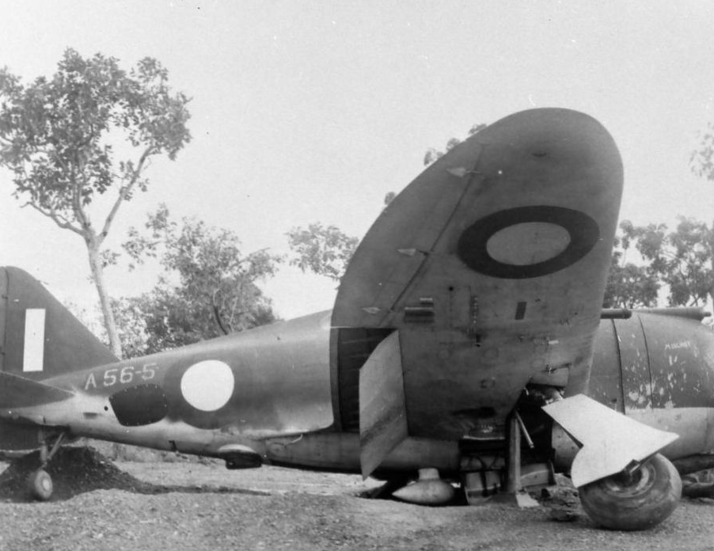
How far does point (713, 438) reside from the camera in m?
7.53

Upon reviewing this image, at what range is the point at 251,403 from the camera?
7.31 metres

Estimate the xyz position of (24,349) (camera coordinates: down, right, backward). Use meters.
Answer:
(0.81, -3.62, -8.21)

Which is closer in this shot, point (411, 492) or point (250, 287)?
point (411, 492)

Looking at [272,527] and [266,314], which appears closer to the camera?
[272,527]

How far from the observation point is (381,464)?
648 cm

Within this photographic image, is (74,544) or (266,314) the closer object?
(74,544)

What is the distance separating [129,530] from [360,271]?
2222mm

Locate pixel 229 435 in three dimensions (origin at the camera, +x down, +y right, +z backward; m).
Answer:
(1.56, -1.25, -7.35)

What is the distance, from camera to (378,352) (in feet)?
18.3

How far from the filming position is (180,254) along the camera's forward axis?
21.8 meters

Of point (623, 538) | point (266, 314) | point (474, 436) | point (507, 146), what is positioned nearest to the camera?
point (507, 146)

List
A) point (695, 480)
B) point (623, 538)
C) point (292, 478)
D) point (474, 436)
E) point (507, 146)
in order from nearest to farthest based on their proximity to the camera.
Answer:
point (507, 146) → point (623, 538) → point (474, 436) → point (695, 480) → point (292, 478)

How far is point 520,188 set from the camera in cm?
441

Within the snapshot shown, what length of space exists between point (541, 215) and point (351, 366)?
223 cm

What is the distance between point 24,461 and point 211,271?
13.7m

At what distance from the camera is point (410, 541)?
4822mm

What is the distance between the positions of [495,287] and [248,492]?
434 cm

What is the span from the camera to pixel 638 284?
21124 mm

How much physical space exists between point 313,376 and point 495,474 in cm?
190

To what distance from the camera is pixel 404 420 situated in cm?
600

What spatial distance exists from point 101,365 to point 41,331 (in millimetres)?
762

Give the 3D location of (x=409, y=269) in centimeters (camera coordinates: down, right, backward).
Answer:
(-4, 35, -503)
